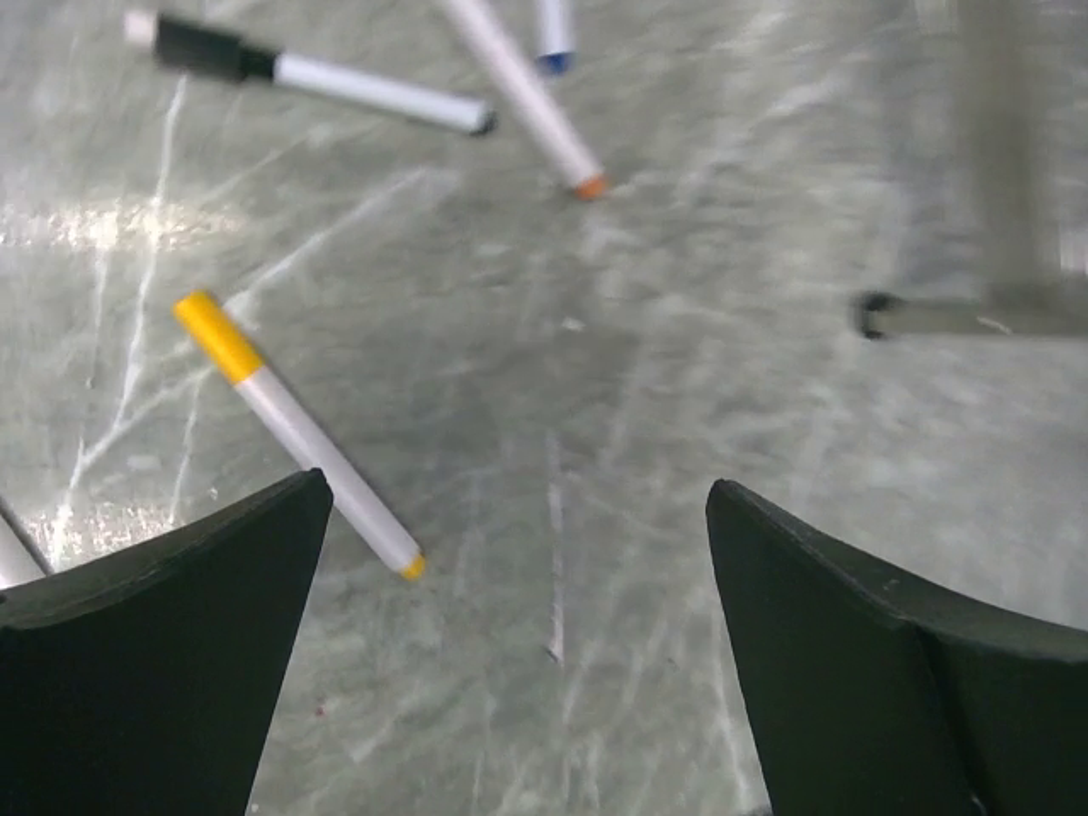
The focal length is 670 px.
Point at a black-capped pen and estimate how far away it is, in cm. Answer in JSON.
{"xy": [211, 48], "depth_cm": 19.7}
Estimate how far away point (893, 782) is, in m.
0.074
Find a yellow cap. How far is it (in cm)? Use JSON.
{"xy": [218, 337], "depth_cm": 21.0}
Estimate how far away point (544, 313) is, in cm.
25.8
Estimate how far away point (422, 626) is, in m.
0.259
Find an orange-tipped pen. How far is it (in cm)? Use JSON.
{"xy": [531, 109], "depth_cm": 23.8}
